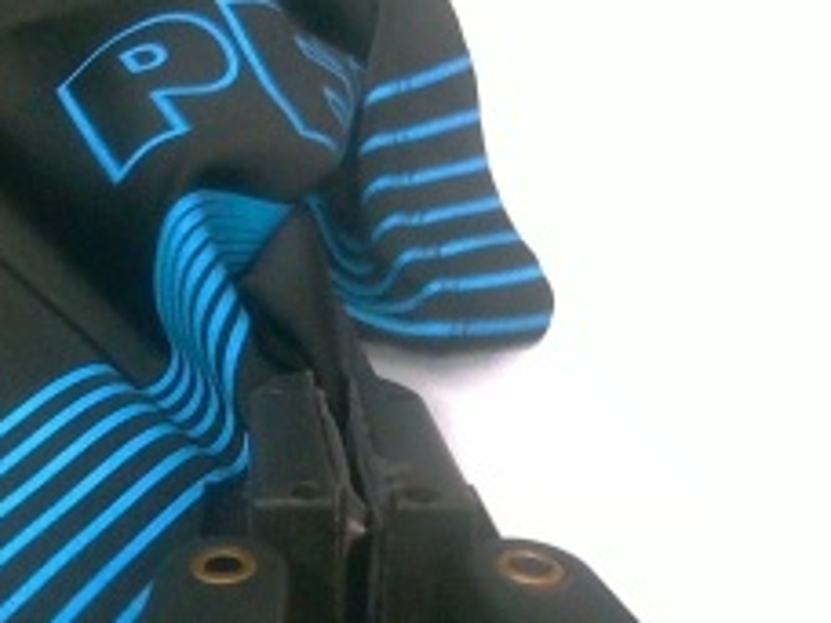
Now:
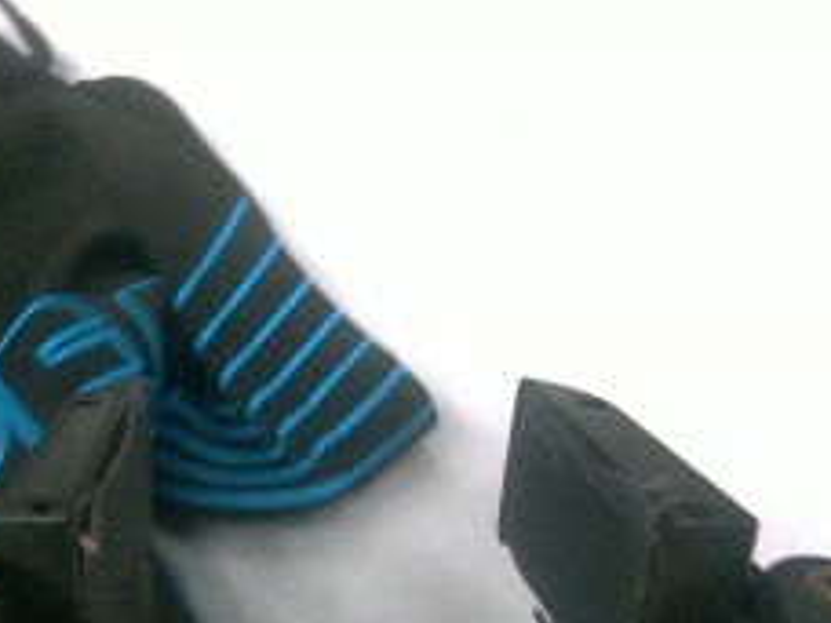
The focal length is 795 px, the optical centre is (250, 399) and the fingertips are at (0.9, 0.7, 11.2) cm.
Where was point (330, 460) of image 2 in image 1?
[439, 303]
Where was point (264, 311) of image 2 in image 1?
[436, 157]
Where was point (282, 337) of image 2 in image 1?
[441, 188]
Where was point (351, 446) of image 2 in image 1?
[463, 303]
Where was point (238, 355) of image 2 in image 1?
[393, 176]
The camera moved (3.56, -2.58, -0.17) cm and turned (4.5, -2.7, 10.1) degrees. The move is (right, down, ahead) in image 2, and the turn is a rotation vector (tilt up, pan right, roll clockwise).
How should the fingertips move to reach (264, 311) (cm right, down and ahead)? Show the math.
Match in image 1: (436, 157)
Lens distortion: small
Corrected for the turn = (436, 157) rotated by (-4.5, 2.7, -10.1) degrees = (432, 190)
Disparity in x = 432 - 264 = 168 px
Pixels from centre = 432 - 250 = 182 px
Depth = (focal length * move right - pixels from centre * move ahead) / disparity = (795 * 3.56 - 182 * (-0.17)) / 168 = (2830.2 - (-30.94)) / 168 = 2861.14 / 168 = 17.0 cm
Right of the camera = (x - centre x) * depth / focal length = (264 - 250) * 17.0 / 795 = 0.3 cm
Down from the camera = (y - centre y) * depth / focal length = (311 - 399) * 17.0 / 795 = -1.9 cm
From the fingertips = (right, down, depth) - fingertips = (0.3, -1.9, 17.0) - (0.9, 0.7, 11.2) = (-0.6, -2.6, 5.8) cm
Between the fingers? no
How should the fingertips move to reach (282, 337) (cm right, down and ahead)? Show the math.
Match in image 1: (441, 188)
Lens distortion: small
Corrected for the turn = (441, 188) rotated by (-4.5, 2.7, -10.1) degrees = (442, 218)
Disparity in x = 442 - 282 = 160 px
Pixels from centre = 442 - 250 = 192 px
Depth = (focal length * move right - pixels from centre * move ahead) / disparity = (795 * 3.56 - 192 * (-0.17)) / 160 = (2830.2 - (-32.64)) / 160 = 2862.84 / 160 = 17.9 cm
Right of the camera = (x - centre x) * depth / focal length = (282 - 250) * 17.9 / 795 = 0.7 cm
Down from the camera = (y - centre y) * depth / focal length = (337 - 399) * 17.9 / 795 = -1.4 cm
From the fingertips = (right, down, depth) - fingertips = (0.7, -1.4, 17.9) - (0.9, 0.7, 11.2) = (-0.2, -2.1, 6.7) cm
Between the fingers? no
